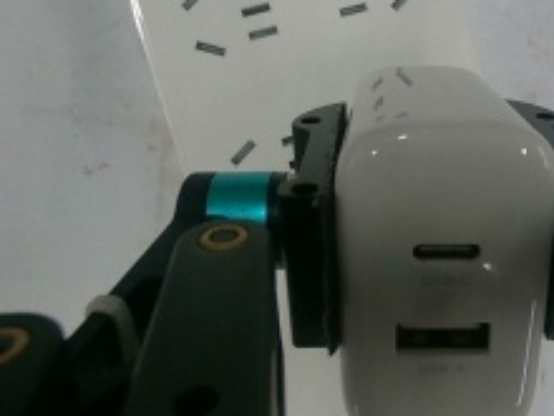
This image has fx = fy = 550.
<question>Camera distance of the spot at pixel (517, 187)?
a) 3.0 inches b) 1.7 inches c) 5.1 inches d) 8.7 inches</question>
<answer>a</answer>
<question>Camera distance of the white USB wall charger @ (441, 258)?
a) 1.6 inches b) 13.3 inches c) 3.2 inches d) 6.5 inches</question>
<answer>c</answer>
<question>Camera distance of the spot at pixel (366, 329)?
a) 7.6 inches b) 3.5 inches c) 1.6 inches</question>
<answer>b</answer>
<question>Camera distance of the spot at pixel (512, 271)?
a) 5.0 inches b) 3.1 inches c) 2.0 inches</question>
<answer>b</answer>
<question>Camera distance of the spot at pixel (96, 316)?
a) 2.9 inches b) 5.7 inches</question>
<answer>a</answer>
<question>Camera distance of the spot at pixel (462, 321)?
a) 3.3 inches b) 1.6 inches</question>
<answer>a</answer>
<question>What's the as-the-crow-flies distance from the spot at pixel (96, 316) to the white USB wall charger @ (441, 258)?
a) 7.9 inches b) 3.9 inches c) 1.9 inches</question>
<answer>c</answer>
